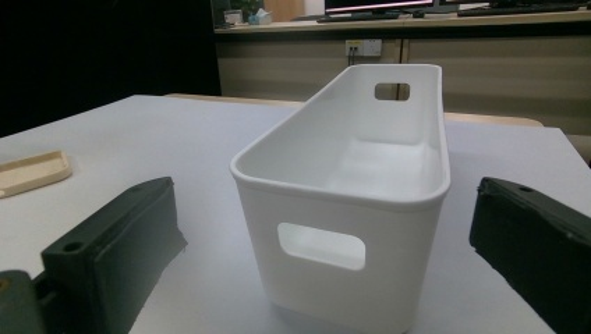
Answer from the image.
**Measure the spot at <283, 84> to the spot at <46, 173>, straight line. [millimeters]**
The distance is about 1448 mm.

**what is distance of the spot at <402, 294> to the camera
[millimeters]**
Depth: 136 mm.

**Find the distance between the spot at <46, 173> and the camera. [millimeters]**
Roughly 376 mm.

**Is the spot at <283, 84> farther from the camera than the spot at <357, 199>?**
yes

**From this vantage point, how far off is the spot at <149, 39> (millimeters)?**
Looks like 1511 mm.

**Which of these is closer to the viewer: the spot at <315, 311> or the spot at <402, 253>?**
That's the spot at <402, 253>.

